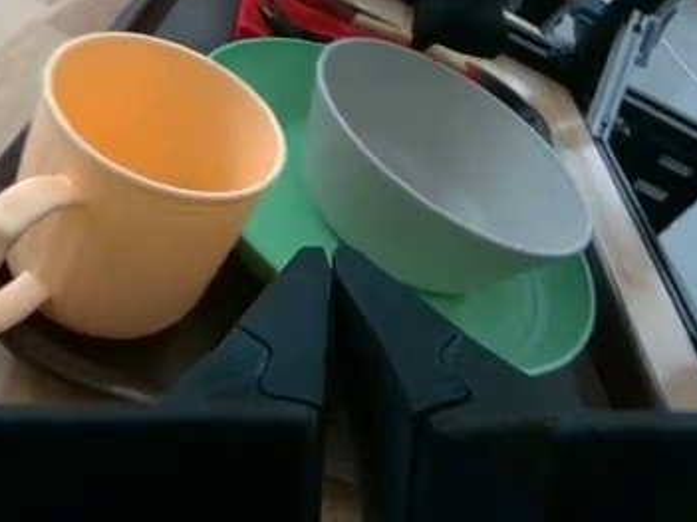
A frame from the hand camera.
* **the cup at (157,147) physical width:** 0.078 m.
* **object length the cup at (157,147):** 0.115 m.
